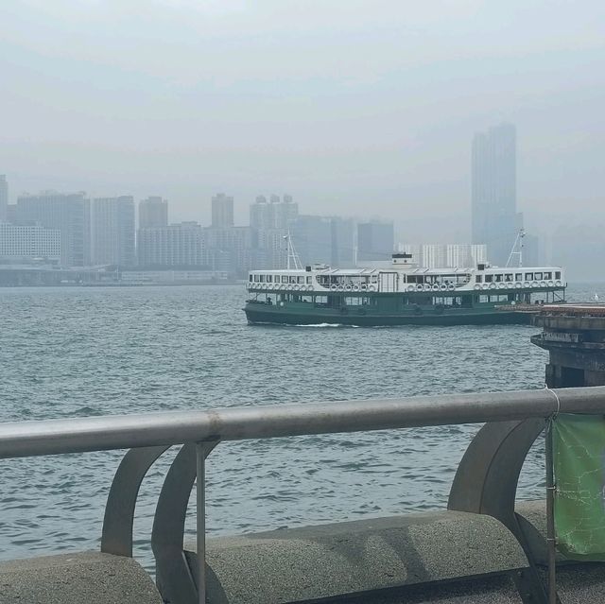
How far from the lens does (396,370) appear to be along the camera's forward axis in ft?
161

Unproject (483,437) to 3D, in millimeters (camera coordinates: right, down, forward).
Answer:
(578, 431, 3330)

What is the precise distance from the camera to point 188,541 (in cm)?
302

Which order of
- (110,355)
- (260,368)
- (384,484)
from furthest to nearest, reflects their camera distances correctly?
(110,355)
(260,368)
(384,484)

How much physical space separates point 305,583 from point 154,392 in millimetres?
37808

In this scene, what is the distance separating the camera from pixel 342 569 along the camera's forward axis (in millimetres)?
3018

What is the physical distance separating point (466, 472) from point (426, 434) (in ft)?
54.2

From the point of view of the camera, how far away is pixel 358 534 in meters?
3.12

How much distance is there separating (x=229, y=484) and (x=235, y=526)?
3.30 m

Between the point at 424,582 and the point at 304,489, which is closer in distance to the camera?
the point at 424,582

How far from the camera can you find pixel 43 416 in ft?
111

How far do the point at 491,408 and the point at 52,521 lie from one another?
11.8 metres

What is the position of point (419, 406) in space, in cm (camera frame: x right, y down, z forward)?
(34, 31, 304)

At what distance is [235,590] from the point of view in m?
2.92

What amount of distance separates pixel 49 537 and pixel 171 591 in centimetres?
996

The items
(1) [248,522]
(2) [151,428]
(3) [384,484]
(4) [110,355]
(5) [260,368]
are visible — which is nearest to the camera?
(2) [151,428]

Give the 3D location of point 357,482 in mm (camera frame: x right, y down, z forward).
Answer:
(870, 2842, 16422)

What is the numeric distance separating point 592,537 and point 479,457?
0.45m

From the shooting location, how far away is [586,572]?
3.43m

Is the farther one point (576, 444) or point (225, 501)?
point (225, 501)

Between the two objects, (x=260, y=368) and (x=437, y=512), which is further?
(x=260, y=368)

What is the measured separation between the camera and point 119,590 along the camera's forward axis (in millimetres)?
2785

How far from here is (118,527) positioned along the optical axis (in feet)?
9.70
